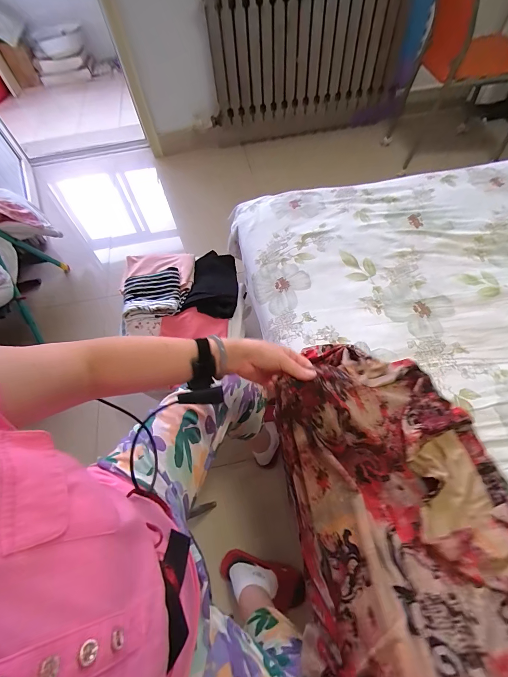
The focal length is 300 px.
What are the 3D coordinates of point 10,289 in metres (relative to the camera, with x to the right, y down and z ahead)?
(-0.774, -0.156, 0.962)

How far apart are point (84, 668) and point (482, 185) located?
1.199 meters

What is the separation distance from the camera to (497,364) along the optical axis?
1.979 feet

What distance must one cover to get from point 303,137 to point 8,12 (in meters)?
1.751

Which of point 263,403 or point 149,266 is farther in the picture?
point 149,266

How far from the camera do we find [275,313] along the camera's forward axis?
68.6 centimetres

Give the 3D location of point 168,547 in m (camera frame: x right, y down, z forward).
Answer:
(-0.108, 0.263, 0.379)

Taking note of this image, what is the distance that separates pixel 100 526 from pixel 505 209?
1083 millimetres

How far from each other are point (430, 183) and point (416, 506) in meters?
0.861

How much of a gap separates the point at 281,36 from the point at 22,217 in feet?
5.064

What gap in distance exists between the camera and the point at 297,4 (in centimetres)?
143.2

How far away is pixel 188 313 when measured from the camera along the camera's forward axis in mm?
873

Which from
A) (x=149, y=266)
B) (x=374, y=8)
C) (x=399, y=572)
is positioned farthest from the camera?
(x=374, y=8)

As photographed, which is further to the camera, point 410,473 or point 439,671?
point 410,473

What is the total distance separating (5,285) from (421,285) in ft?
3.875

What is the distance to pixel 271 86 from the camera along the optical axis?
5.256 ft

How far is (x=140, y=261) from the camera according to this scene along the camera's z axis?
0.970 meters

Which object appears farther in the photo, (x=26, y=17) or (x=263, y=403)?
(x=26, y=17)

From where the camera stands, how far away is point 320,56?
157.3 centimetres

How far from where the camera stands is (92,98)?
1.988 meters

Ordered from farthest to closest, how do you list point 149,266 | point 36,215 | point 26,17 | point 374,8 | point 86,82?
point 86,82, point 26,17, point 374,8, point 36,215, point 149,266

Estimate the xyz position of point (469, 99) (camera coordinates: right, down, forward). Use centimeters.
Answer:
(121.7, -134.9, 171.0)

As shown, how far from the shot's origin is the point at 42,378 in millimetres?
336
